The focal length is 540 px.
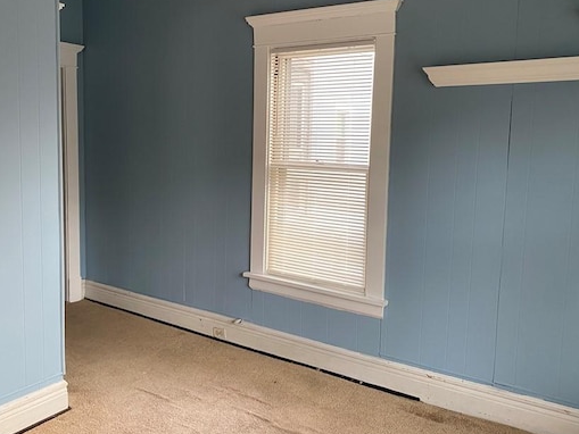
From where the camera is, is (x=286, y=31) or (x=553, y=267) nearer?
(x=553, y=267)

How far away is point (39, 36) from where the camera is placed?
2.47 meters

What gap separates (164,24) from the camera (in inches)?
149

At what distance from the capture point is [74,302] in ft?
14.6

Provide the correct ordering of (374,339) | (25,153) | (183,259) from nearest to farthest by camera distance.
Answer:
1. (25,153)
2. (374,339)
3. (183,259)

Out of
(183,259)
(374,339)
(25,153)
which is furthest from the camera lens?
(183,259)

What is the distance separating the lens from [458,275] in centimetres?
286

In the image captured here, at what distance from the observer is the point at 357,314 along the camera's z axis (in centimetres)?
319

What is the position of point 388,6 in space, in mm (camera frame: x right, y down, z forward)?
(525, -1122, 2866)

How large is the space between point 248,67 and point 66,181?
6.25 ft

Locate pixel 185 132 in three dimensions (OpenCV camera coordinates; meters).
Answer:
(-0.73, -0.59, 3.75)

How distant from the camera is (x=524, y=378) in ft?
9.00

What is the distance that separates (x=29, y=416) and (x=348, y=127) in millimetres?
2233

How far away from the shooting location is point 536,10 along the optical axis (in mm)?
2535

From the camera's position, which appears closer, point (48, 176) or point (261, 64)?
point (48, 176)

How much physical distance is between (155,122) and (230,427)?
2.23 m

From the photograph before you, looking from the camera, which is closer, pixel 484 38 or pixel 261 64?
pixel 484 38

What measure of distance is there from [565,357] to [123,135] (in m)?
3.24

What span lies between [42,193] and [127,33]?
189cm

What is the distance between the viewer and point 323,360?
11.0 ft

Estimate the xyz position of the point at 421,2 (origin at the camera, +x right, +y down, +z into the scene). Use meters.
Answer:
(0.69, -1.12, 2.82)

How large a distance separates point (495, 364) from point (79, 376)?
2308 millimetres

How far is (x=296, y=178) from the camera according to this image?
11.0 ft
